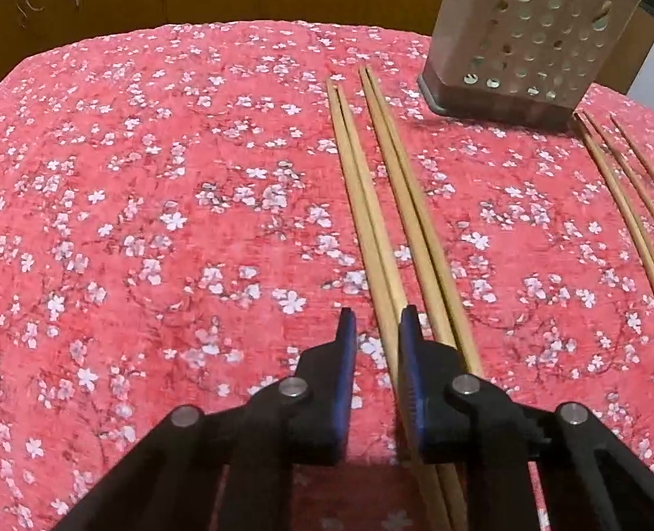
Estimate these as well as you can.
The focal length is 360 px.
the surface at (152, 50) distance from lens: 256 millimetres
camera depth of the surface at (122, 453): 102 millimetres
the surface at (122, 453) distance from the surface at (583, 192): 293 millimetres
distance camera to the surface at (623, 334): 135 millimetres
dist the surface at (152, 50) to the surface at (623, 334): 415 millimetres
